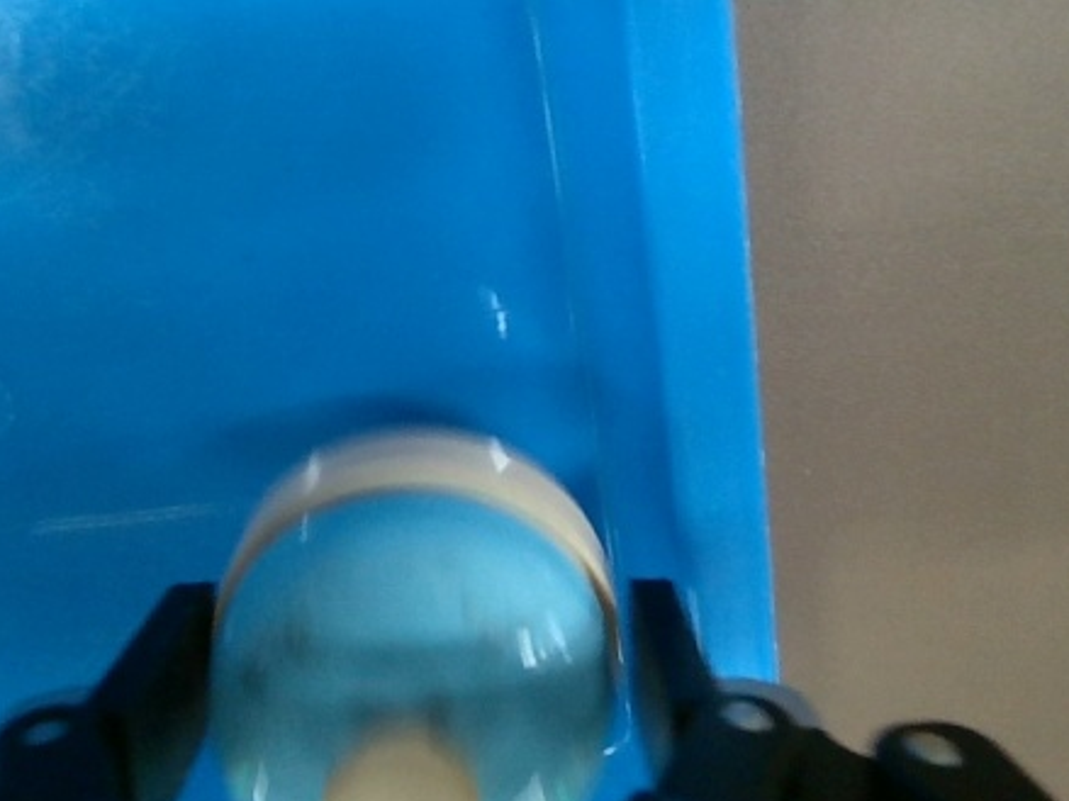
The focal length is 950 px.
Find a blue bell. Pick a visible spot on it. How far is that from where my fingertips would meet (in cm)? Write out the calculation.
Where the fingertips would meet: pixel (420, 617), depth ≈ 16.4 cm
Blue bell: pixel (417, 673), depth ≈ 12.3 cm
Forward = object depth - fingertip depth = 12.3 - 16.4 = -4.1 cm
Right of the fingertips ≈ 0.2 cm
Down from the fingertips ≈ -0.7 cm
Straight-line distance = √(forward² + right² + down²) = √((-4.1)² + 0.2² + (-0.7)²) = 4.2 cm
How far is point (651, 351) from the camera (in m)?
0.143
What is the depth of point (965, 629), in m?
0.196
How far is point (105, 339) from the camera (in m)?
0.168
